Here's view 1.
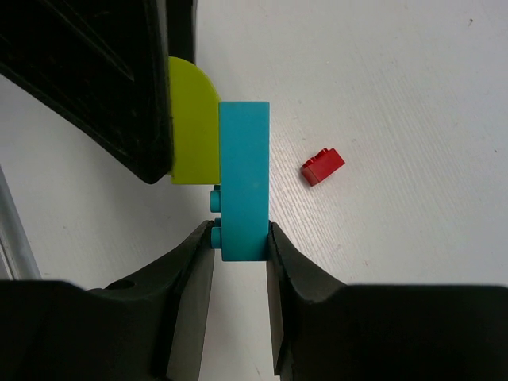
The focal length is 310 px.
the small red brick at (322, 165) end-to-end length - 4.0cm
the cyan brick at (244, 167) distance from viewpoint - 12.0cm
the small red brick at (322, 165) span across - 2.4cm
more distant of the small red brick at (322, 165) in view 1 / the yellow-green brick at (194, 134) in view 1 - the small red brick
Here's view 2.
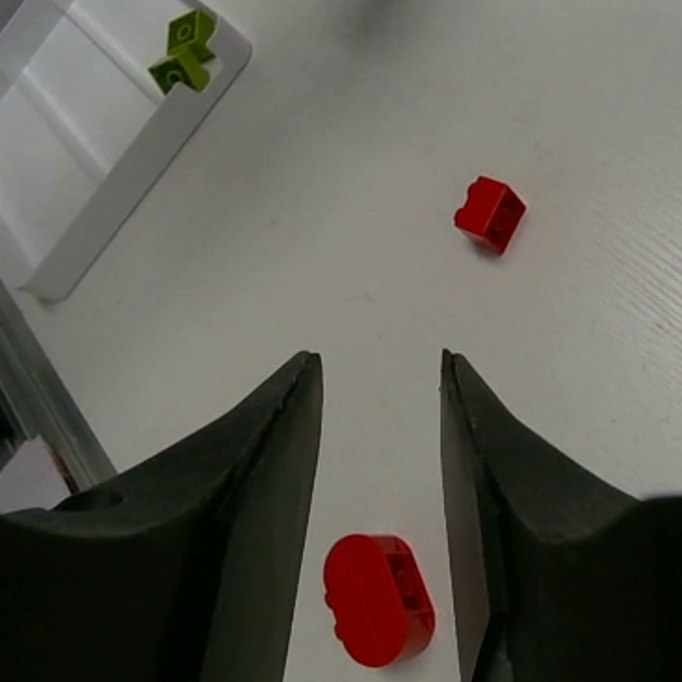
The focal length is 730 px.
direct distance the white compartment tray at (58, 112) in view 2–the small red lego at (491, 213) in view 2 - 47.0cm
